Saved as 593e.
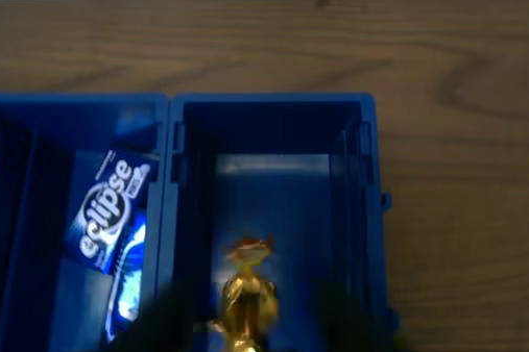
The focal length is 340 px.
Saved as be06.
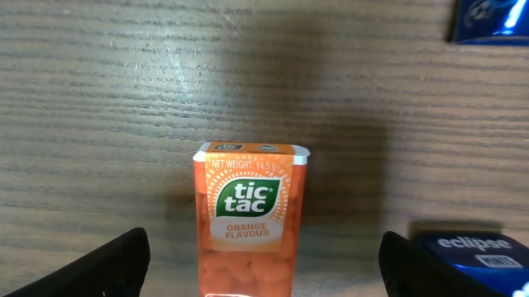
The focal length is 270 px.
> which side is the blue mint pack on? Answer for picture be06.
Right
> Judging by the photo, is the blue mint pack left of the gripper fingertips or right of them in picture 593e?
Left
